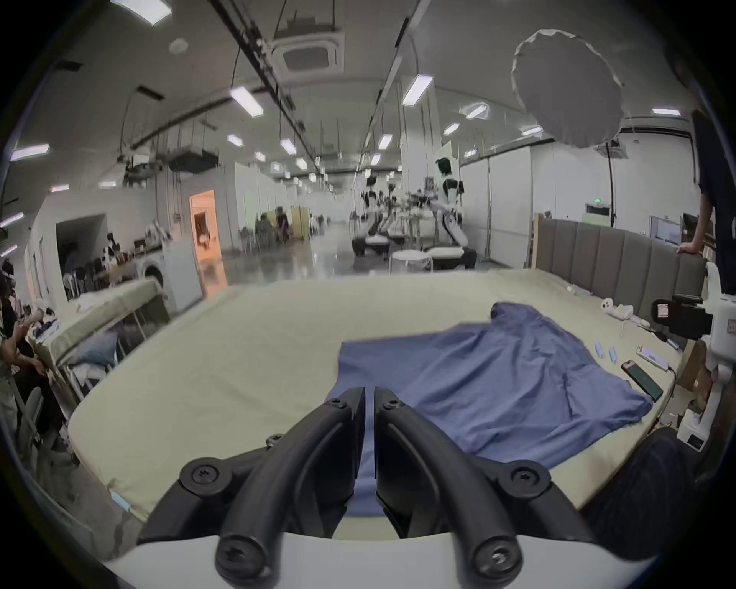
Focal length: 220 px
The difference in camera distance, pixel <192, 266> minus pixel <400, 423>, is two hundred eight centimetres.
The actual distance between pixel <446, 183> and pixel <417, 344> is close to two hundred fifty centimetres.
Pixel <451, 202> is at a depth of two hundred thirty-nine centimetres.
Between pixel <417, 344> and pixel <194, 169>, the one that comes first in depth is pixel <417, 344>.
